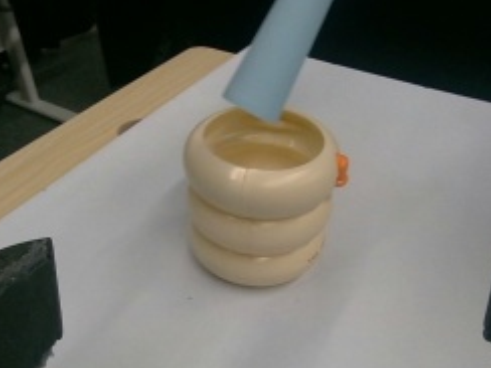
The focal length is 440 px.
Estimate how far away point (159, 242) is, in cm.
35.0
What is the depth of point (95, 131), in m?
0.504
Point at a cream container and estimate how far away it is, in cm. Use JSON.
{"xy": [282, 157], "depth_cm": 31.5}
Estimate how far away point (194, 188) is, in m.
0.276
